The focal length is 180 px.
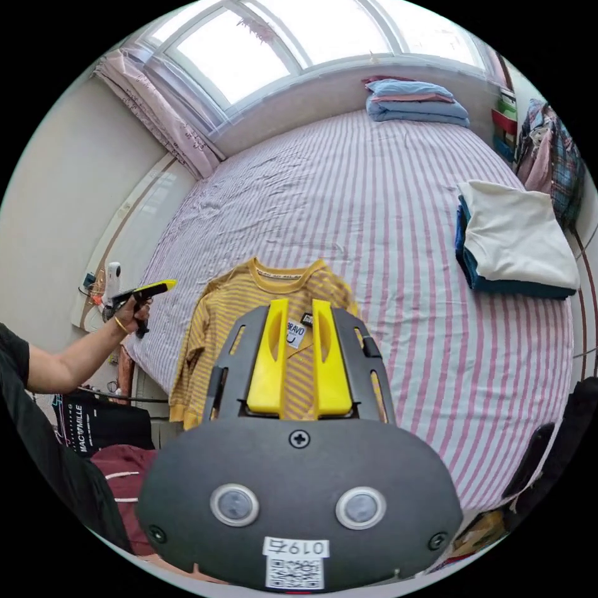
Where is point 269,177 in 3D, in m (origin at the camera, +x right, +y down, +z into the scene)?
(-0.152, -0.615, 0.766)

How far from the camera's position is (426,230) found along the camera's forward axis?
0.340 m

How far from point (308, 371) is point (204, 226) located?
3.197 ft

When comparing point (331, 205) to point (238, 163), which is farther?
point (238, 163)

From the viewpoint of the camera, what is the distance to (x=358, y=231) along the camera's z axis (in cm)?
42.3

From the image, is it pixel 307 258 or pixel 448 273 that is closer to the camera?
pixel 448 273

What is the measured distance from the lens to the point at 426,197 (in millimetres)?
366

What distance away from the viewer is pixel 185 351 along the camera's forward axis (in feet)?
1.670

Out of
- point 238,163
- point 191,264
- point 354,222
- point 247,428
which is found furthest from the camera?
point 238,163

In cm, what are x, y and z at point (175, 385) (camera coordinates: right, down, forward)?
(-40.2, 27.8, 44.8)

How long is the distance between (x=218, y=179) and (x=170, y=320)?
1.181m

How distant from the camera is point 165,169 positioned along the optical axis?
1121 mm

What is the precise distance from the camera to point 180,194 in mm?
1316

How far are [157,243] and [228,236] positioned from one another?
3.501 feet

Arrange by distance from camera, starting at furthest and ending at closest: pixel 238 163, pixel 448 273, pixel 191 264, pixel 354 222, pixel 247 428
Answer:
pixel 238 163, pixel 191 264, pixel 354 222, pixel 448 273, pixel 247 428

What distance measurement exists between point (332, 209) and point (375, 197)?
133 mm

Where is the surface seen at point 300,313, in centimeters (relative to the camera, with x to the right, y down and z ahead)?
(0.4, 3.4, 40.6)

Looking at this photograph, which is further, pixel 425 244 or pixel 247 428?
pixel 425 244

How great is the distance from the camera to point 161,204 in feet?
3.853

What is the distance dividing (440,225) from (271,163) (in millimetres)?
927

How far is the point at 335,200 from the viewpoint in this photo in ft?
1.630

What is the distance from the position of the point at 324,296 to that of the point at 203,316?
0.411m

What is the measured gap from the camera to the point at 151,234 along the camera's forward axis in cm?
114.4
